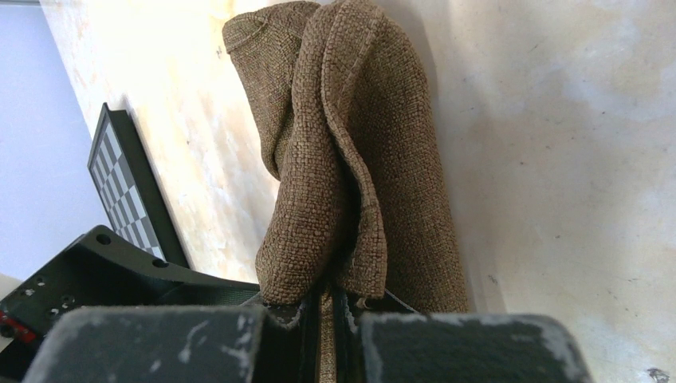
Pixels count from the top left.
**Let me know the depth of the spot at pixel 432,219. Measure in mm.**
112

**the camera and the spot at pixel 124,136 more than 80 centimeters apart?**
no

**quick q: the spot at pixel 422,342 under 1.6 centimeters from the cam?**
no

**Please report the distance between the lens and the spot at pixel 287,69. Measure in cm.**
13

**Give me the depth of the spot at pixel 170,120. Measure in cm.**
29

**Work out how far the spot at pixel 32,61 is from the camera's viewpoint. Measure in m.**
0.58

